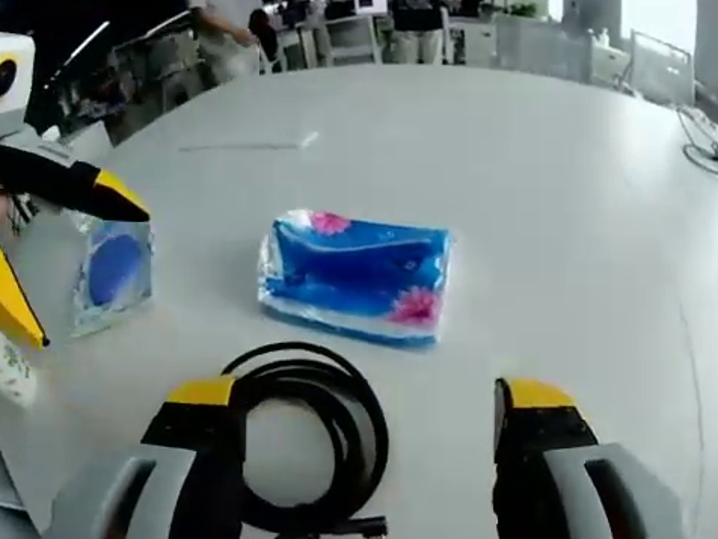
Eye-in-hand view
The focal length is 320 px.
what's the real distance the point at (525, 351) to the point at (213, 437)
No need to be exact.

18 centimeters

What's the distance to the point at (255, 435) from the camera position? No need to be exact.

16 centimeters

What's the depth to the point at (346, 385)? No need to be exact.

18 centimeters

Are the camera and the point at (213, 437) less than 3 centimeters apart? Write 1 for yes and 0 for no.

0

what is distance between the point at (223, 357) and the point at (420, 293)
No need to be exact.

14 centimeters

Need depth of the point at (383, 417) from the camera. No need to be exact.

16 centimeters

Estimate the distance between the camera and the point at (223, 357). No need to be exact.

21 centimeters

